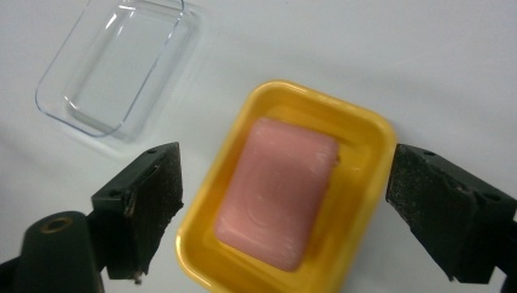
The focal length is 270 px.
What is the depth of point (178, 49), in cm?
23.4
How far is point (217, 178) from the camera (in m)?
0.164
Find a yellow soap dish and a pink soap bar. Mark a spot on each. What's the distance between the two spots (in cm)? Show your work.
Yellow soap dish: pixel (224, 270), depth ≈ 15.9 cm
Pink soap bar: pixel (277, 188), depth ≈ 14.5 cm
Gap in the image plane ≈ 6.0 cm
Depth gap = 15.9 - 14.5 = 1.4 cm
Total distance = √(gap in the image plane² + depth gap²) = √(6.0² + 1.4²) = 6.2 cm
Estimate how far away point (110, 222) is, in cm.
6.5
